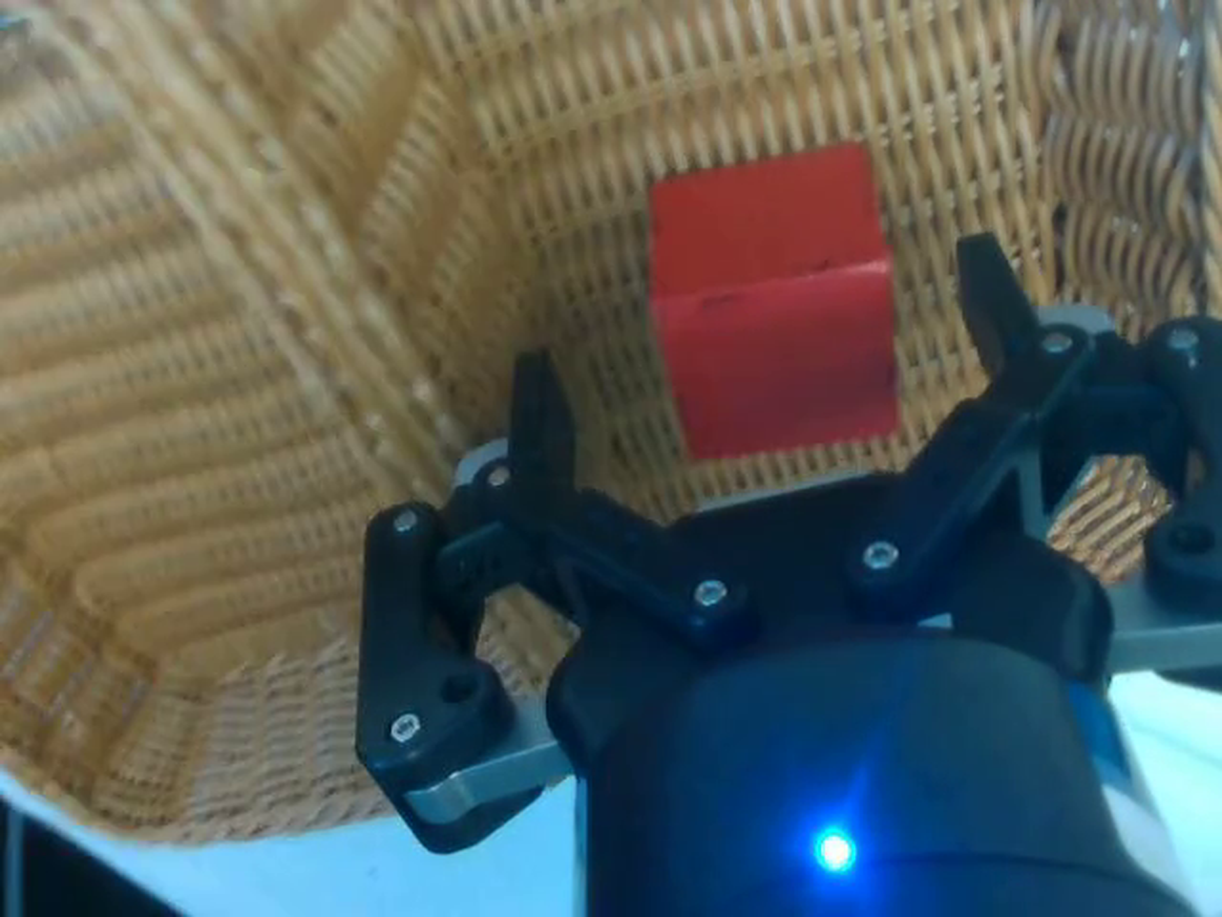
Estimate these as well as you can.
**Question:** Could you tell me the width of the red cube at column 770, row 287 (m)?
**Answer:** I'd say 0.049 m.

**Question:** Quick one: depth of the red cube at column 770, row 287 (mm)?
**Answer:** 242 mm from the camera.

